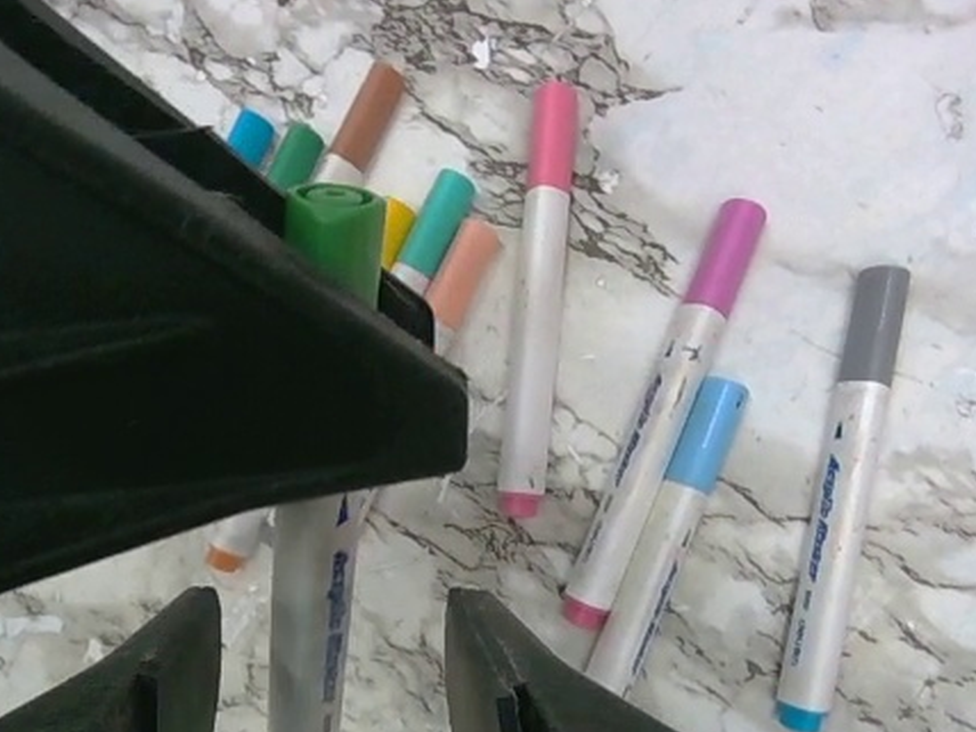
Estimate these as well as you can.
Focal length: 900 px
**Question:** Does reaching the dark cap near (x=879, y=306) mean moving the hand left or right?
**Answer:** right

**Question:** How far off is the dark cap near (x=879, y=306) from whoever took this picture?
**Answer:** 22.8 cm

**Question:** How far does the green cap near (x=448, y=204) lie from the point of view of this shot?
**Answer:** 25.9 cm

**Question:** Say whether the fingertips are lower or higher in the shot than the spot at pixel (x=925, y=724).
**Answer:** higher

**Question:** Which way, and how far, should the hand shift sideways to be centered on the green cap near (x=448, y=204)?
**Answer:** 3.1 cm to the right

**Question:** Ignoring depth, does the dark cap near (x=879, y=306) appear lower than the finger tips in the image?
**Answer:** no

